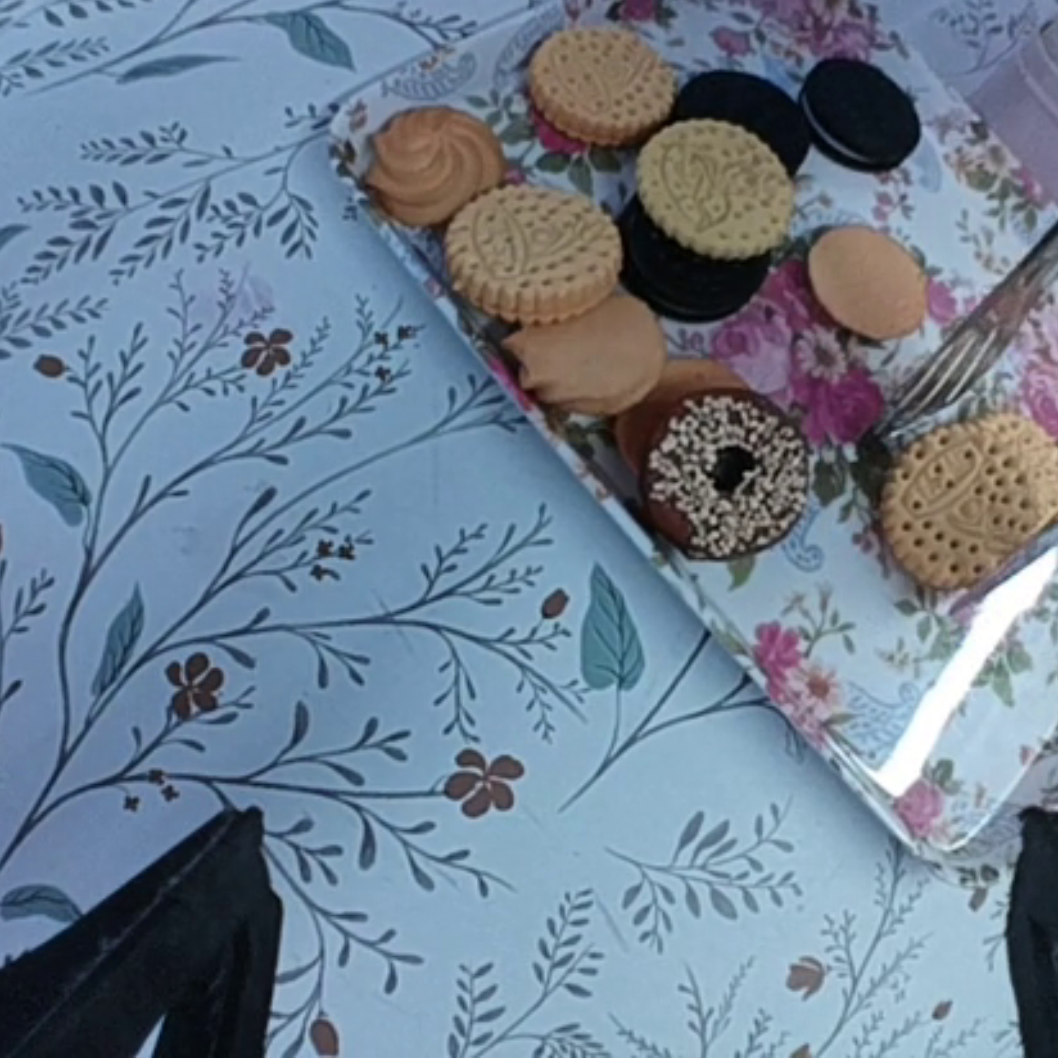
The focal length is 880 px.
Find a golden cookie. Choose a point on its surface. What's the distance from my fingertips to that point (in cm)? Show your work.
Where the fingertips would meet: at (642, 872), depth ≈ 9.4 cm
Golden cookie: at (535, 255), depth ≈ 22.7 cm
Forward = object depth − fingertip depth = 22.7 − 9.4 = 13.3 cm
Right of the fingertips ≈ -2.8 cm
Down from the fingertips ≈ -9.8 cm
Total distance = √(forward² + right² + down²) = √(13.3² + (-2.8)² + (-9.8)²) = 16.8 cm
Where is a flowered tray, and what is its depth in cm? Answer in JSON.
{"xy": [951, 712], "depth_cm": 23.8}
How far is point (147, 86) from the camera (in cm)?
23.6
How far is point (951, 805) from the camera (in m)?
0.230
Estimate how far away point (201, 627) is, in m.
0.195
